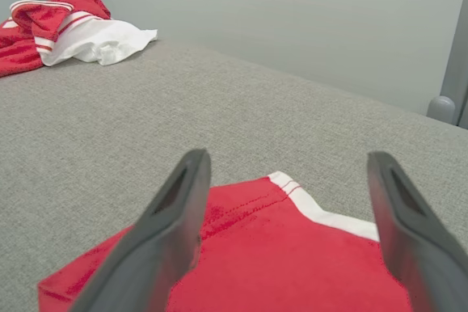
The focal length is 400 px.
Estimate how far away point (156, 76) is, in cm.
42.0
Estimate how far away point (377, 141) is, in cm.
32.1
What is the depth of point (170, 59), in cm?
46.7
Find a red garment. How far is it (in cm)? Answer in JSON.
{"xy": [24, 36], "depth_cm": 45.4}
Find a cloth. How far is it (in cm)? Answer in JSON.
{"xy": [60, 28], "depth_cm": 44.0}
